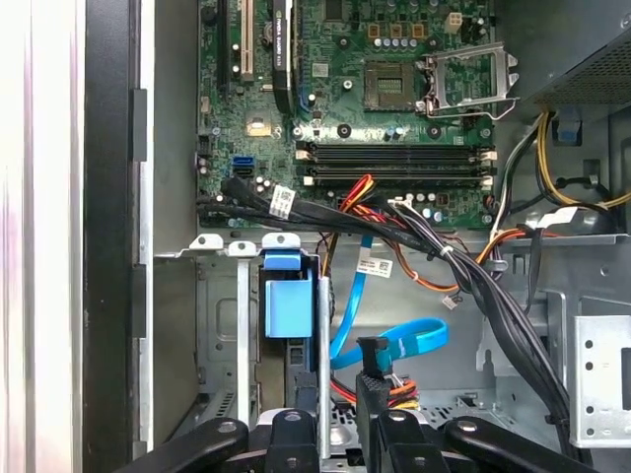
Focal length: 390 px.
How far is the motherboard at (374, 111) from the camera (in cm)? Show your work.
Real size ≈ 23.5 cm
Edge pixels: (199, 107), (491, 114)
Size in the image = √((491 − 199)² + (114 − 107)²) = 292 px
Distance from the camera = focal length × real size ÷ size in the image = 390 × 23.5 ÷ 292 = 31.4 cm
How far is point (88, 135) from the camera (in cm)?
16.3
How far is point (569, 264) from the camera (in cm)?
23.2
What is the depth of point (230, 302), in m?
0.333
